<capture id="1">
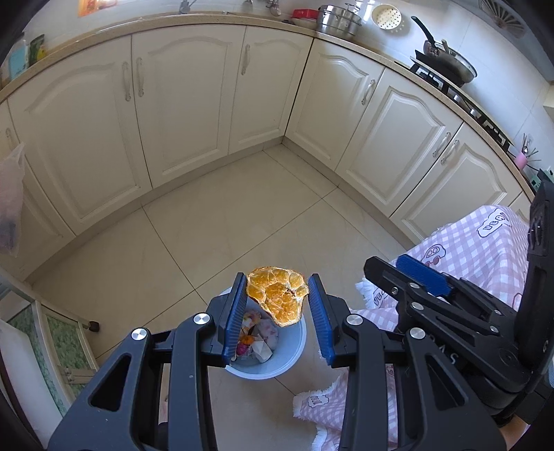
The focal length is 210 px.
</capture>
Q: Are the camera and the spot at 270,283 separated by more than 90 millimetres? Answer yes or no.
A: yes
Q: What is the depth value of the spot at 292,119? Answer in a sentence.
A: The depth is 1171 millimetres.
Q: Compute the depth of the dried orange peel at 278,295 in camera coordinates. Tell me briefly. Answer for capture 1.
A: Looks like 111 millimetres.
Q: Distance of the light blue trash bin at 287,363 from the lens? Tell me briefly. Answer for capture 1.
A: Estimated at 425 millimetres.
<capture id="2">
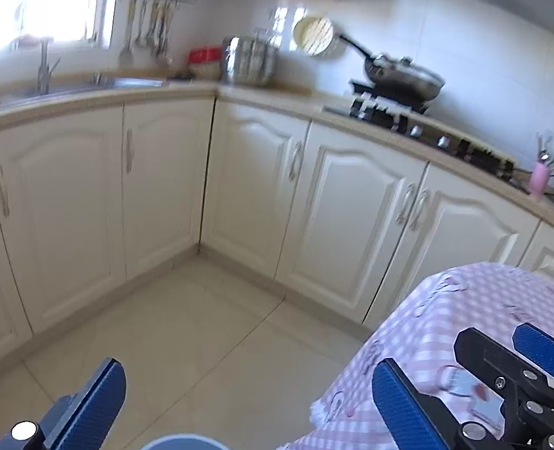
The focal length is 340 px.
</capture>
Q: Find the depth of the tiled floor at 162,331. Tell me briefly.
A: Around 1101 millimetres.
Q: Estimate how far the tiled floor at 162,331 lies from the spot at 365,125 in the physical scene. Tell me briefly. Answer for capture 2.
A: ~972 millimetres
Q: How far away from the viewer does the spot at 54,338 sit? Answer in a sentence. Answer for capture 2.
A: It's 921 millimetres away.
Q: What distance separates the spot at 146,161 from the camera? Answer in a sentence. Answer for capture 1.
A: The camera is 704 millimetres from the spot at 146,161.
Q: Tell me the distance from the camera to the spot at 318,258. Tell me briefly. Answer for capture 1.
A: Depth: 910 millimetres.
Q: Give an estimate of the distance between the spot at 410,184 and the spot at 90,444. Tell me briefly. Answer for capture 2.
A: About 1046 millimetres apart.
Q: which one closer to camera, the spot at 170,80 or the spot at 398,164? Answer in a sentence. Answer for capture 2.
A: Pretty sure it's the spot at 398,164.
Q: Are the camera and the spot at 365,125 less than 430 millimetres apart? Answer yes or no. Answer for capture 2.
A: no
